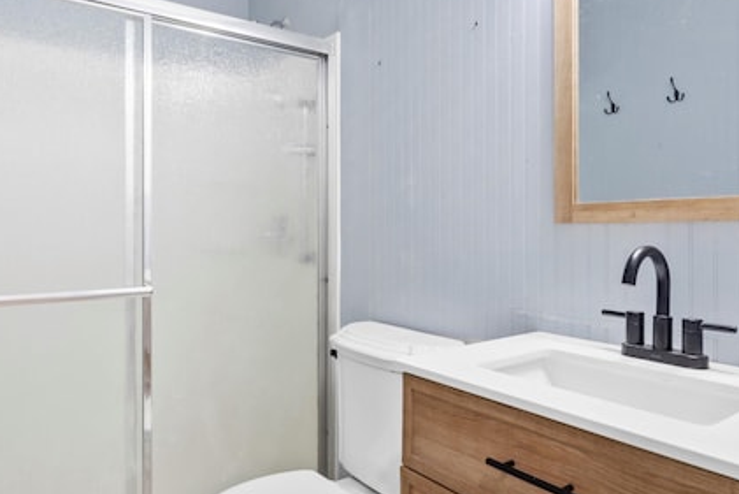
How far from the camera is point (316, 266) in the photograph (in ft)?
6.74

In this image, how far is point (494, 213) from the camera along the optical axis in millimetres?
1450

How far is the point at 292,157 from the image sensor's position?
1969 millimetres

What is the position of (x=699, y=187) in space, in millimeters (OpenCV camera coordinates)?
(628, -116, 1103)

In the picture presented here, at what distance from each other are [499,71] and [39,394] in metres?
1.57

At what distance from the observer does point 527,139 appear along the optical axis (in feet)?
4.49

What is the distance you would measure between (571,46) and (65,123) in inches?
53.9

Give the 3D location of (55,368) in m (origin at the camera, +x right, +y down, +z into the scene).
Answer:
(-0.93, 0.36, 1.49)

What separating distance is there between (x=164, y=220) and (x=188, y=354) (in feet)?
1.49

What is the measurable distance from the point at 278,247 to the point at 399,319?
529mm

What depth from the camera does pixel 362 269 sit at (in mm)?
1904

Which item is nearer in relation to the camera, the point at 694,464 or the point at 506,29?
the point at 694,464

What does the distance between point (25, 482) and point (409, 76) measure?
1.66 meters

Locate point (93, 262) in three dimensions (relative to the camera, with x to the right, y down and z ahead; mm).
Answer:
(-837, 48, 1541)

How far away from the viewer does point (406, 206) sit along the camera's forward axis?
5.60 feet

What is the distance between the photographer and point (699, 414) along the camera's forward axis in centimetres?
99

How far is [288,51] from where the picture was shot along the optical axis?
1956mm

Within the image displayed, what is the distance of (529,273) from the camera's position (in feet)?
4.52

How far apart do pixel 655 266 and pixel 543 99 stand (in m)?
0.48

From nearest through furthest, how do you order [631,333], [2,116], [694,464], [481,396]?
[694,464] → [481,396] → [631,333] → [2,116]

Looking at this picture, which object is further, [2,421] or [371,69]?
[371,69]

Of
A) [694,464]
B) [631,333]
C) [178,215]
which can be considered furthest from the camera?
[178,215]

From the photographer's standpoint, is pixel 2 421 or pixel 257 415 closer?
pixel 2 421
